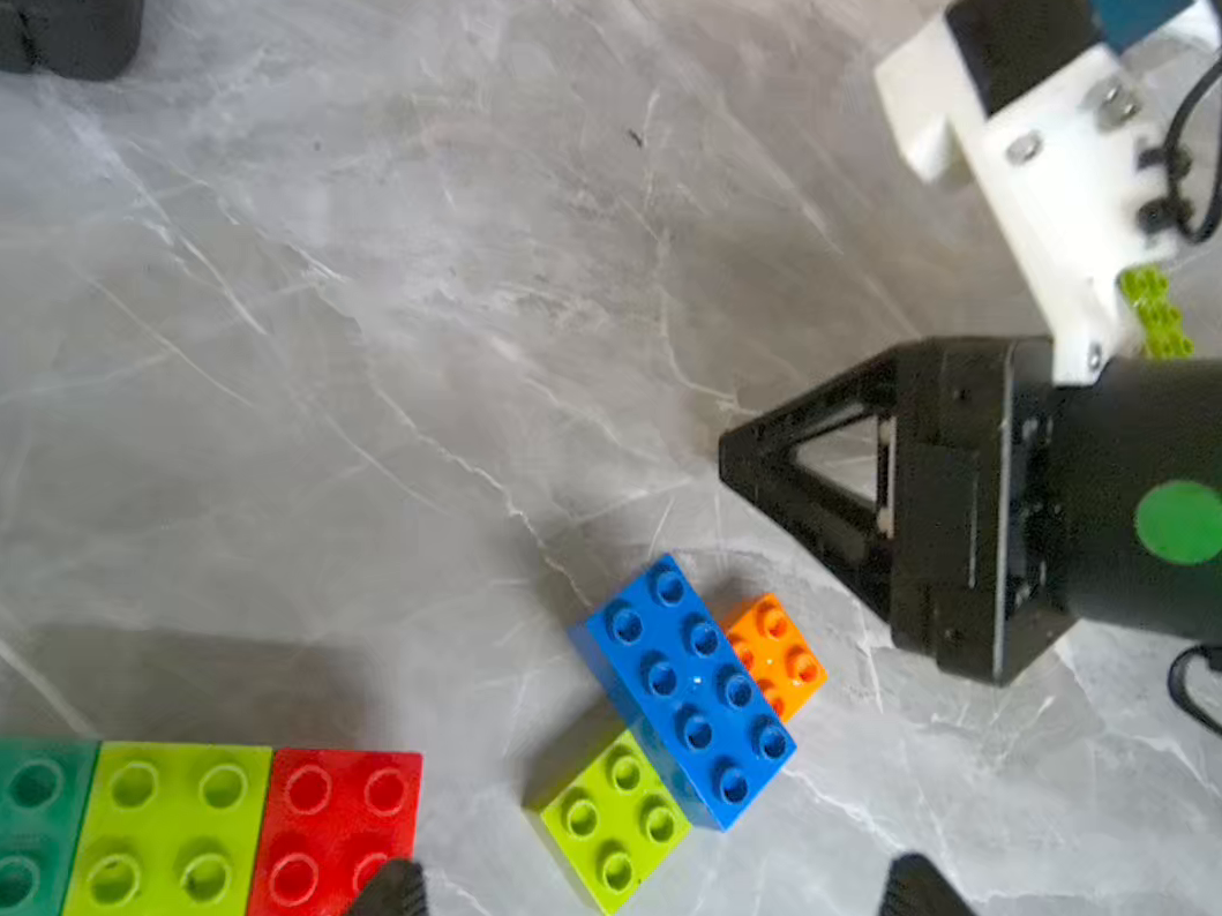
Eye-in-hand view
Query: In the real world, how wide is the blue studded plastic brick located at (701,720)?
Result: 3.5 centimetres
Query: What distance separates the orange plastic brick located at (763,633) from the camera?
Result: 24.1 centimetres
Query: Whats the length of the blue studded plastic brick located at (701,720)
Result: 6.2 centimetres
